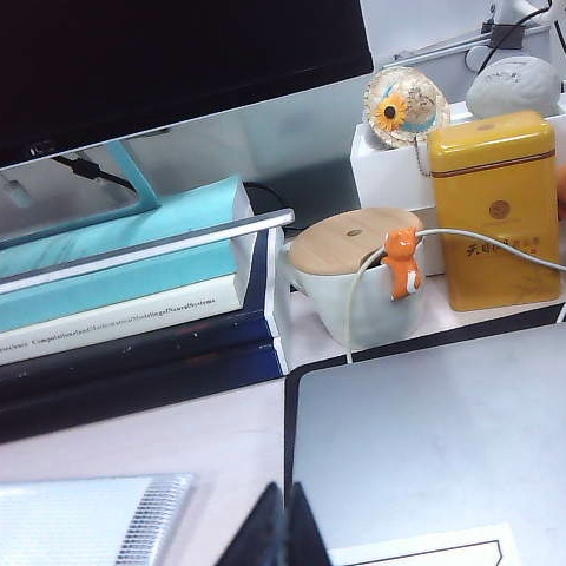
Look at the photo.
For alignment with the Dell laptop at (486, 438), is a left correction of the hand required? Nope
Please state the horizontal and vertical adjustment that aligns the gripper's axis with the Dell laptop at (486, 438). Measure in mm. 81 right; 130 down
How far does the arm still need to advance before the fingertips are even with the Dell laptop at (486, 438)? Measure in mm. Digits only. 131
